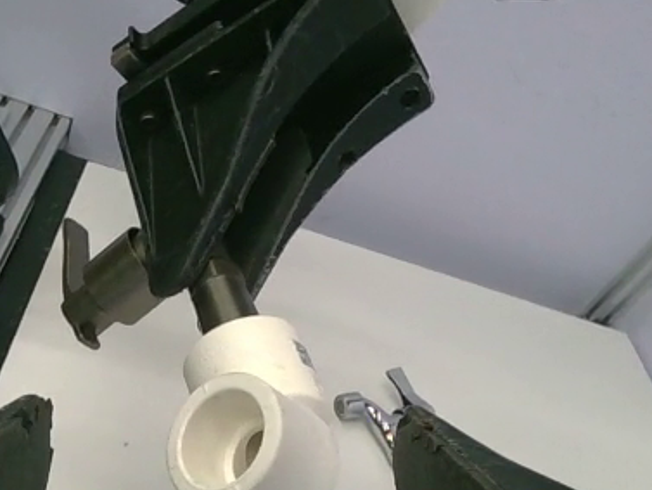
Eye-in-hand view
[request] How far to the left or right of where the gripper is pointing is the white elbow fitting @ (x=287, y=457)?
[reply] For the white elbow fitting @ (x=287, y=457): 0.6 inches right.
